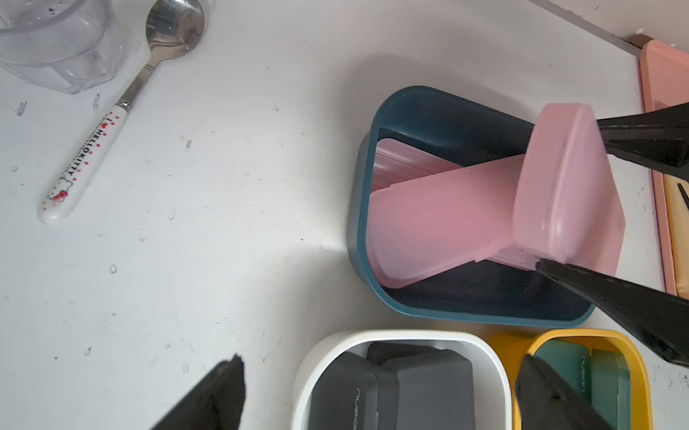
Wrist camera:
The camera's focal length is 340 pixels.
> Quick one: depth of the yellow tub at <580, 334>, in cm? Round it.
29 centimetres
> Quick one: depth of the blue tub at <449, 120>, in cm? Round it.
30 centimetres
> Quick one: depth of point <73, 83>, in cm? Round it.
24 centimetres
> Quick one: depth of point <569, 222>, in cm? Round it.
14 centimetres
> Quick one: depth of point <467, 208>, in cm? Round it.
30 centimetres
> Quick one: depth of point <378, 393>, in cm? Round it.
23 centimetres
